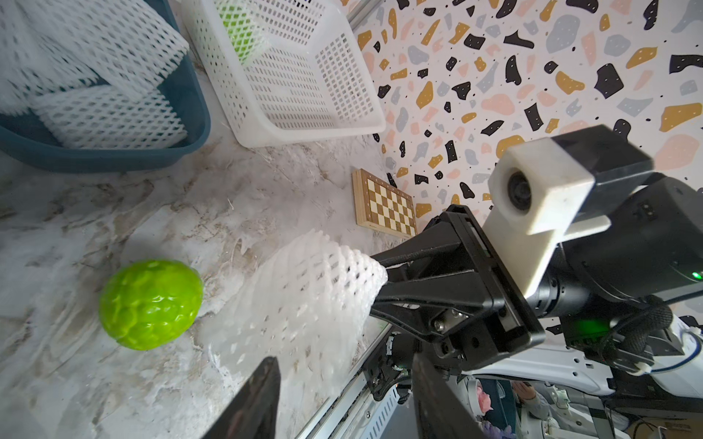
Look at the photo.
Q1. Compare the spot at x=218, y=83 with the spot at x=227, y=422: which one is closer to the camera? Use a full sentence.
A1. Of the spot at x=227, y=422 and the spot at x=218, y=83, the one nearer the lens is the spot at x=227, y=422.

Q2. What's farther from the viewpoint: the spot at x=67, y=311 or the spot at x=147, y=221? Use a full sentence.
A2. Of the spot at x=67, y=311 and the spot at x=147, y=221, the one with the larger depth is the spot at x=147, y=221.

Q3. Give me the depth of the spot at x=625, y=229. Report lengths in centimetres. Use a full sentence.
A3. The distance from the camera to the spot at x=625, y=229 is 14.7 centimeters.

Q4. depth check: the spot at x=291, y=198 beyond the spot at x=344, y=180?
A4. no

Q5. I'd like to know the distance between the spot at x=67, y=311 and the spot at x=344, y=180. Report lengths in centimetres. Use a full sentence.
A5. The 3D distance between the spot at x=67, y=311 and the spot at x=344, y=180 comes to 44.3 centimeters.

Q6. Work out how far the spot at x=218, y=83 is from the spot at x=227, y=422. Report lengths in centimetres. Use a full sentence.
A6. The spot at x=218, y=83 and the spot at x=227, y=422 sit about 38.3 centimeters from each other.

